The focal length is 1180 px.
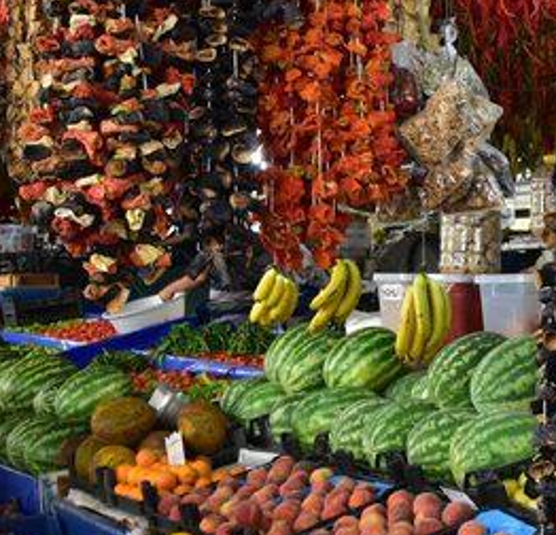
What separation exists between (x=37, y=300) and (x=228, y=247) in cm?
738

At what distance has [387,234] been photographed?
4904mm

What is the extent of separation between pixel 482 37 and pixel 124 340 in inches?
192

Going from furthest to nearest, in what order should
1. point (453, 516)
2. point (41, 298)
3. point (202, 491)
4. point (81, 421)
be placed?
point (41, 298)
point (81, 421)
point (202, 491)
point (453, 516)

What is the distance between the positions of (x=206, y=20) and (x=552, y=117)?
408 cm

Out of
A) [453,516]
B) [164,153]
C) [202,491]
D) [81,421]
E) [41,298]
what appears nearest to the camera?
[164,153]

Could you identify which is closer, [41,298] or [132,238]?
[132,238]

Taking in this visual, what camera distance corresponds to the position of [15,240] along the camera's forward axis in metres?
10.1

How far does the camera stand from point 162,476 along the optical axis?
4.52 m

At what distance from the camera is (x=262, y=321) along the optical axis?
22.9 feet

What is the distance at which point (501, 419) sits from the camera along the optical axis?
3.68 metres

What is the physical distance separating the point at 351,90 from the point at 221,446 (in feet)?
8.08

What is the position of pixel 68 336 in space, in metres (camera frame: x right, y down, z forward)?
(-1.45, 0.48, 8.11)

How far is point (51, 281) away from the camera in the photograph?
33.5ft

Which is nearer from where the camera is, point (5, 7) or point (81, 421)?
point (5, 7)

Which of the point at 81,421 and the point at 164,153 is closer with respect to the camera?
the point at 164,153

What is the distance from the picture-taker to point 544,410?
7.64 ft

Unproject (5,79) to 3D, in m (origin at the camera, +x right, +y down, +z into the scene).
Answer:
(-0.91, -0.62, 3.94)

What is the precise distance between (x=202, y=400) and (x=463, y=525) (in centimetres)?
209

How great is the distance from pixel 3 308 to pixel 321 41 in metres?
7.18

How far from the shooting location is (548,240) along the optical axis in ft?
7.91

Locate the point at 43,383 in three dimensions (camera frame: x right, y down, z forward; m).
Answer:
(-1.28, 0.63, 6.40)

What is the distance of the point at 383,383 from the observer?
4.68 m
